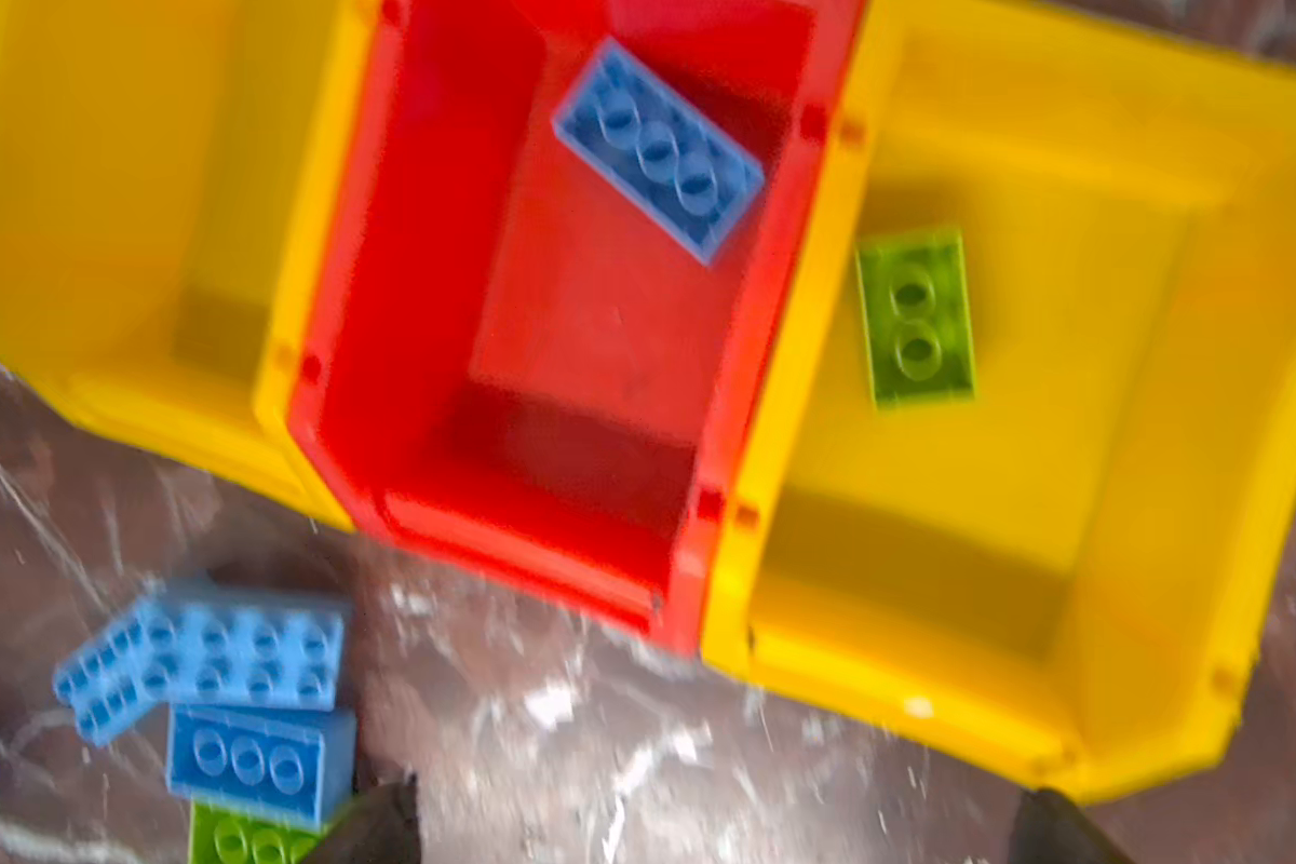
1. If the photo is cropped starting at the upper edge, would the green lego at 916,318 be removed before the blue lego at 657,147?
no
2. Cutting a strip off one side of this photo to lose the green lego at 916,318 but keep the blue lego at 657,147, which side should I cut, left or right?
right
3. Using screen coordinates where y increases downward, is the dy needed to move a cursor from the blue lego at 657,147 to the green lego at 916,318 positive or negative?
positive
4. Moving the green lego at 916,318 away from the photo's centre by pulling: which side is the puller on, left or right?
right
